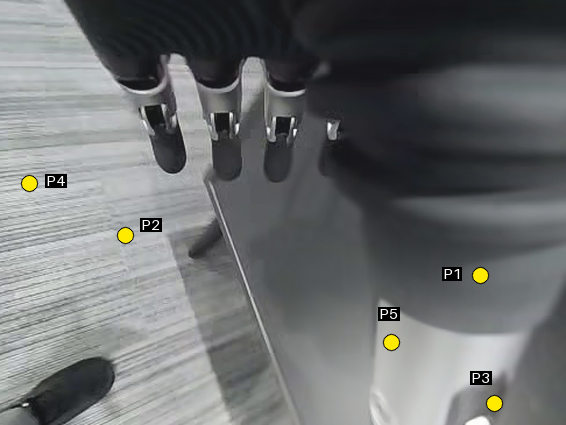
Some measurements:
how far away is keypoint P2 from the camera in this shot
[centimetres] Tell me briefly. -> Maybe 60.7 cm.
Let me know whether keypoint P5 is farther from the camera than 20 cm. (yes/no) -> No.
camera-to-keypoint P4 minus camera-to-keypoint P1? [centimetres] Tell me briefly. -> 50.6 cm farther.
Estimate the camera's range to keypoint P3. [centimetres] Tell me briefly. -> That's 9.3 cm.
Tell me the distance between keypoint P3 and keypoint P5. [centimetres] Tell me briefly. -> Straight line: 2.9 cm.
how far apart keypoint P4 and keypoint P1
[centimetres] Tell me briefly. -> Straight line: 67.1 cm.
